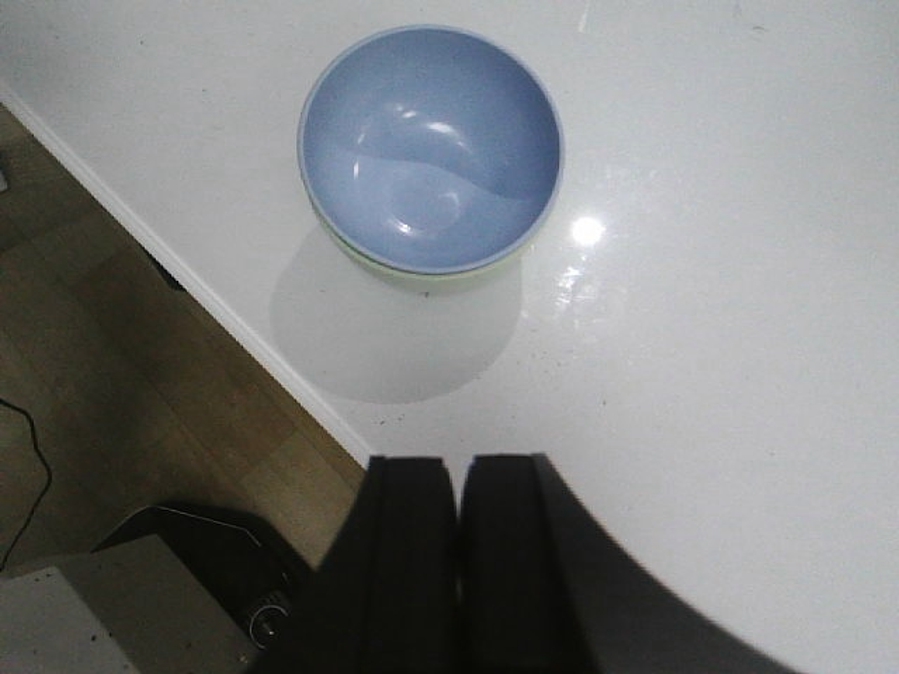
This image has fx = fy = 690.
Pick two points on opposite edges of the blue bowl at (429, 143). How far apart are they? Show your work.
Real span ≈ 13.5 cm
Edge pixels: (298, 150), (559, 150)
Span in pixels = 559 − 298 = 261 px
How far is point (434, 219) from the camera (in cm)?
40.6
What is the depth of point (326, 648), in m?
0.07
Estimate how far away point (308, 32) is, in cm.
47.8
